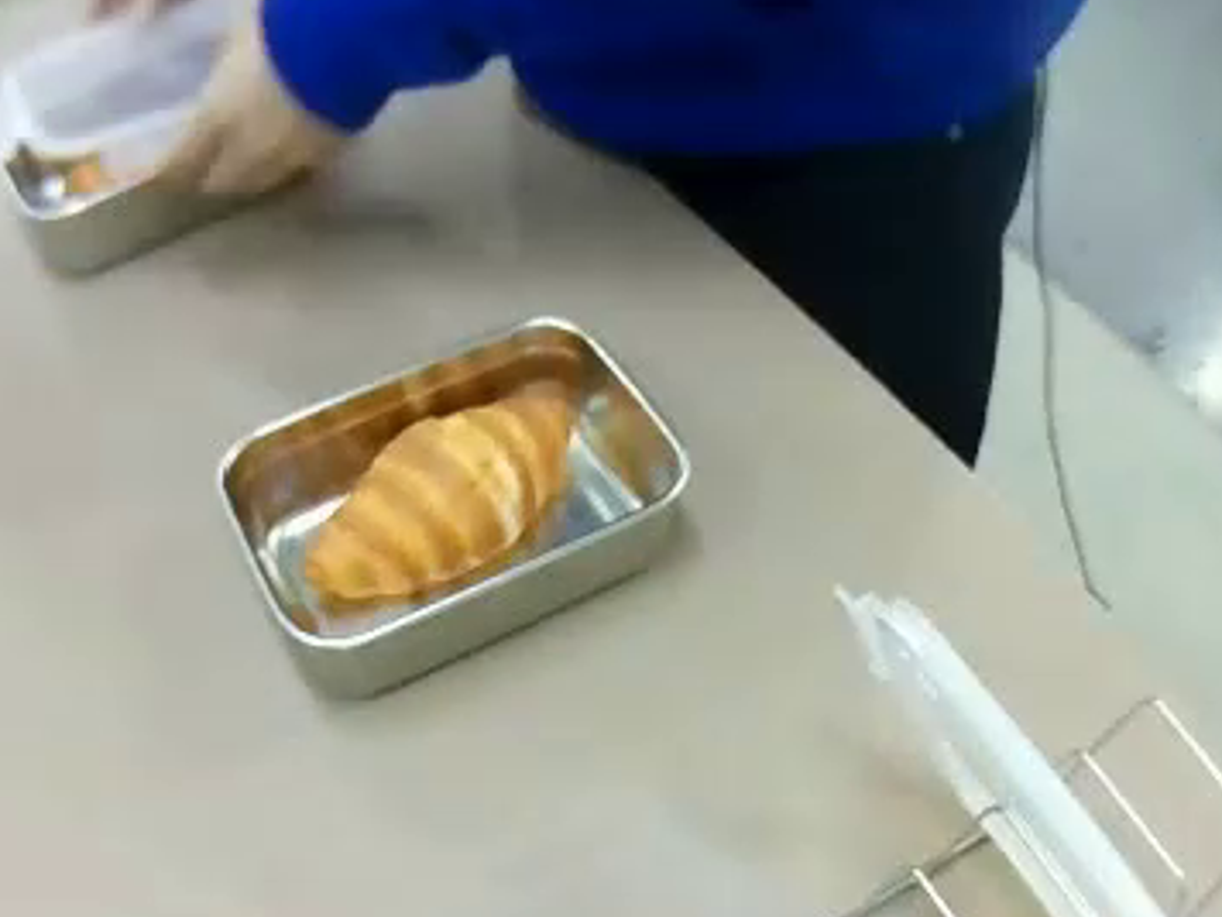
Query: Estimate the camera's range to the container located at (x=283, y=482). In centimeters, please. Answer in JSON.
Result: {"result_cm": 55.9}
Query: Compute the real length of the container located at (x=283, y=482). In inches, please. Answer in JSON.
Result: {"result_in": 7.5}
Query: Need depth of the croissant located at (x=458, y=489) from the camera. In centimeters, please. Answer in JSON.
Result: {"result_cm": 54.0}
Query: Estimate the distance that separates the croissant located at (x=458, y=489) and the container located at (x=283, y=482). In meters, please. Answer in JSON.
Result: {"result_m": 0.084}
